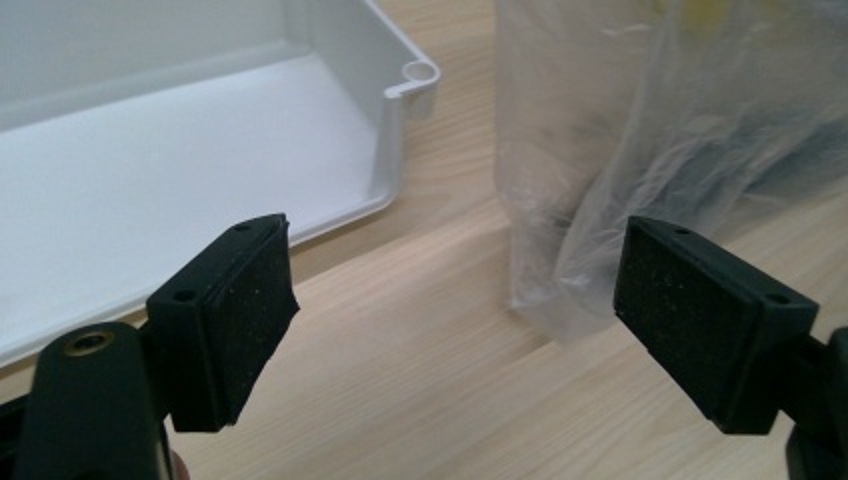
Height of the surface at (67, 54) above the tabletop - 3 cm
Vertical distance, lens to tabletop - 21 cm
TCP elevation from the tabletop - 12 cm
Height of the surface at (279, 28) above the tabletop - 2 cm
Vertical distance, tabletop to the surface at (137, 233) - 0 cm
